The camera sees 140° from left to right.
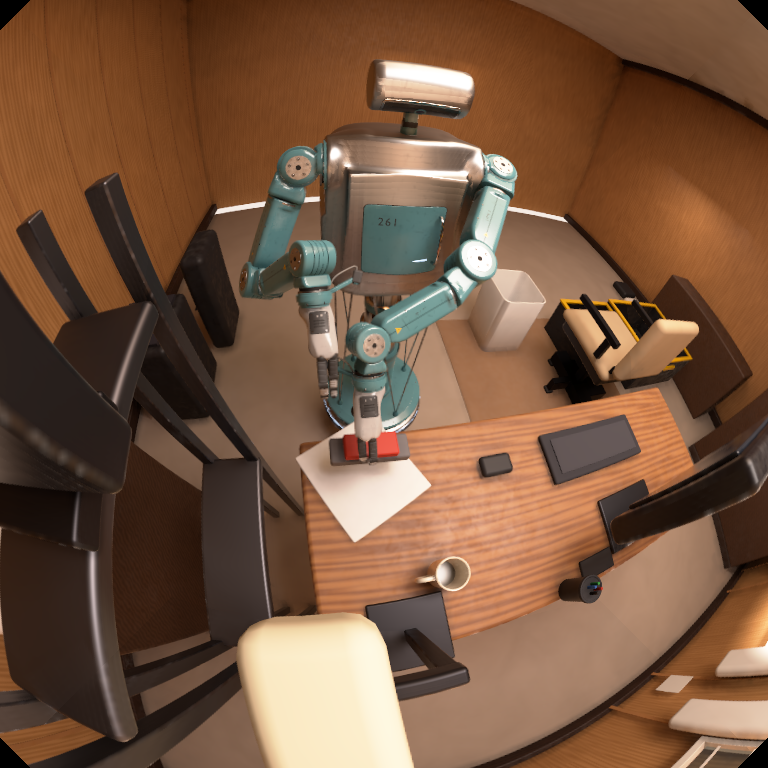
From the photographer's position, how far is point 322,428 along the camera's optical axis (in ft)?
5.316

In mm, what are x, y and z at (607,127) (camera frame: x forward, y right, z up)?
(2378, 2933, 3366)

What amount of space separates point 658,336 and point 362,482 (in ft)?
4.465

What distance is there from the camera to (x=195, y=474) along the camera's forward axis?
54.80 inches

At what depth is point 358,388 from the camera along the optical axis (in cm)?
57.1

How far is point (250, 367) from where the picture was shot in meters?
1.789

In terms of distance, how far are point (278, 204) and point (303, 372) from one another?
4.205ft

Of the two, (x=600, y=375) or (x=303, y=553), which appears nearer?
(x=303, y=553)

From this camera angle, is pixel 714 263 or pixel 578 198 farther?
pixel 578 198

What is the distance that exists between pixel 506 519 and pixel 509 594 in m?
0.200

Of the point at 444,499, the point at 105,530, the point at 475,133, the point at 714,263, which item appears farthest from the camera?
the point at 475,133

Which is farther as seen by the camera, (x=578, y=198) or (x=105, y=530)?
(x=578, y=198)

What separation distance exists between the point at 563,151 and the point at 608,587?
463.8 centimetres

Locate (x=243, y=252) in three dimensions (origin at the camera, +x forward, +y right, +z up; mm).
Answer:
(2453, -1256, 1176)

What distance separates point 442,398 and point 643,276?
3192mm

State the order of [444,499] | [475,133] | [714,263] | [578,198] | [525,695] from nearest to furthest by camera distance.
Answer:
[444,499], [525,695], [714,263], [475,133], [578,198]

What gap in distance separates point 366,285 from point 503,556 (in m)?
0.783

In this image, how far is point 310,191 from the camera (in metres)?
3.099

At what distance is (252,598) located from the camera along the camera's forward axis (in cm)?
52.4

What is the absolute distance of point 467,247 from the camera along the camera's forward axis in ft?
1.874

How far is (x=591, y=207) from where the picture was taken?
321.5 cm

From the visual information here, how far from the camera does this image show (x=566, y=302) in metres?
1.967

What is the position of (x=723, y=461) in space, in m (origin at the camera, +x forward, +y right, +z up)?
(0.298, 0.581, -0.133)
